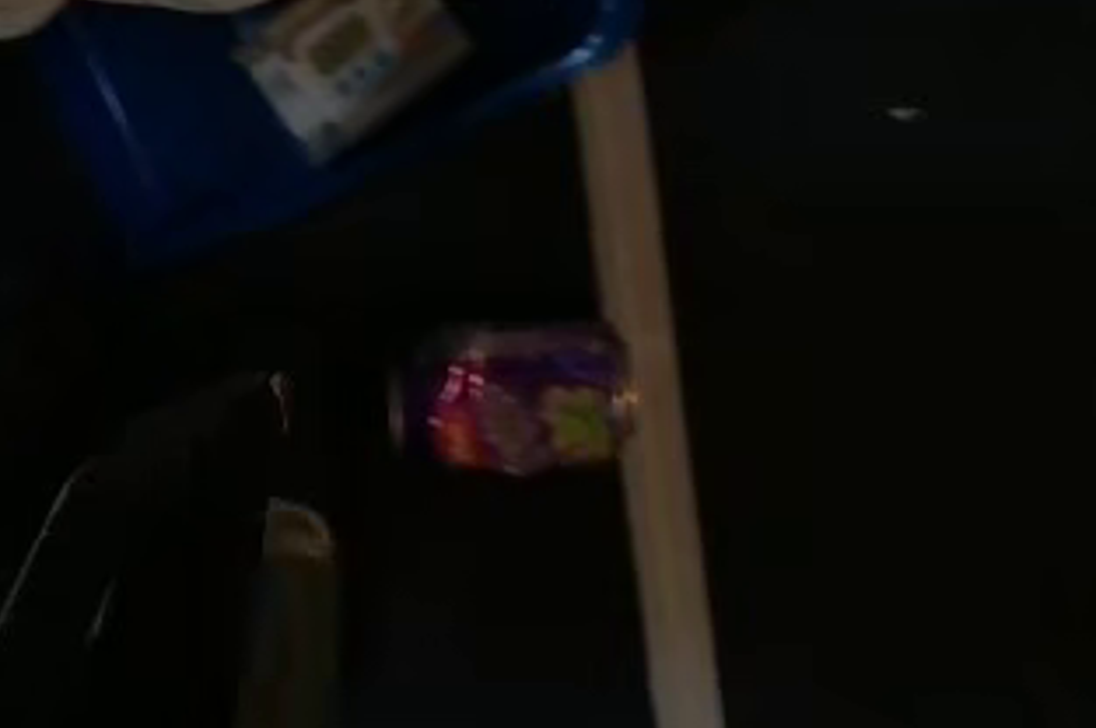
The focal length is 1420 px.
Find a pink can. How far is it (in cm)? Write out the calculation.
Pixel: (516, 390)
Endpoints: (390, 406), (625, 396)
Apparent span = √((625 - 390)² + (406 - 396)²) = 235 px
True span ≈ 9.2 cm
Depth = focal length · true span / apparent span = 1420 · 9.2 / 235 = 55.6 cm
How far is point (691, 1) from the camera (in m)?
0.579
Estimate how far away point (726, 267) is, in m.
0.584
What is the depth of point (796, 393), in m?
0.588
